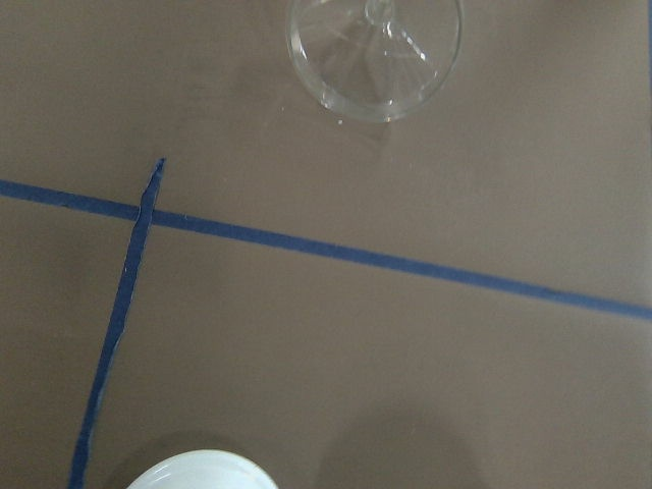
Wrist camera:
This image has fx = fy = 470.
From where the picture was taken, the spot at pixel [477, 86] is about 378 mm away.
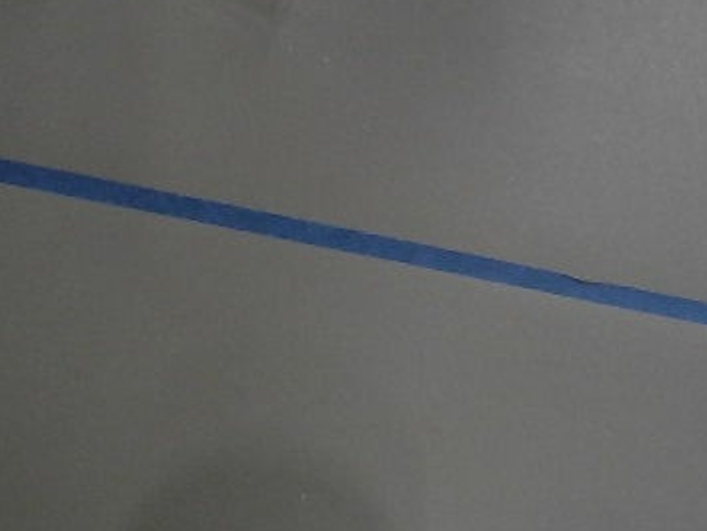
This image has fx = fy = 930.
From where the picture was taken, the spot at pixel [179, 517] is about 362 mm away.
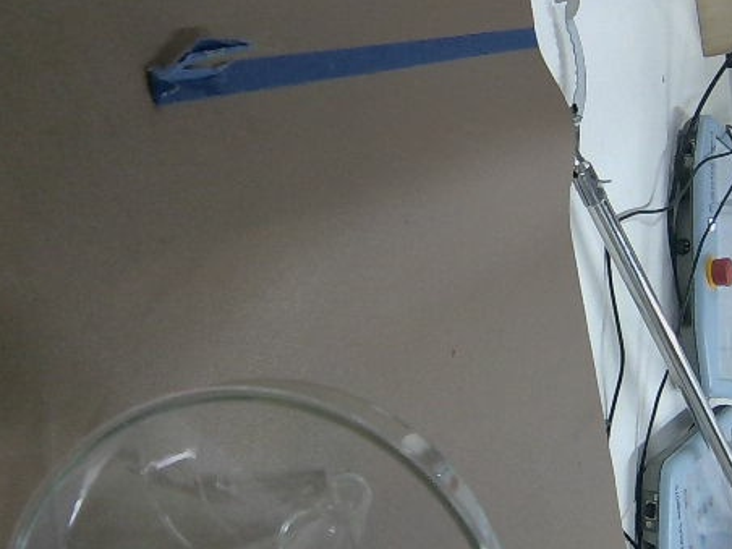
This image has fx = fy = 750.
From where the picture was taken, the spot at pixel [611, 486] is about 402 mm away.
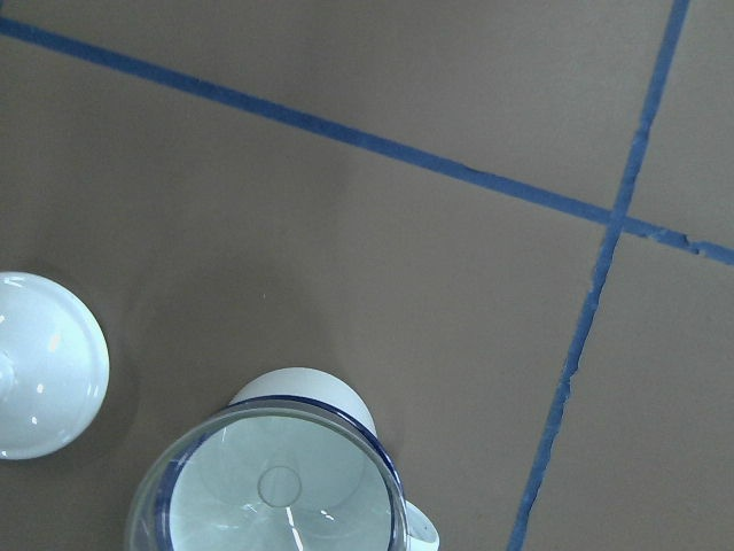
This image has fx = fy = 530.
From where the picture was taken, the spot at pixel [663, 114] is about 370 mm away.
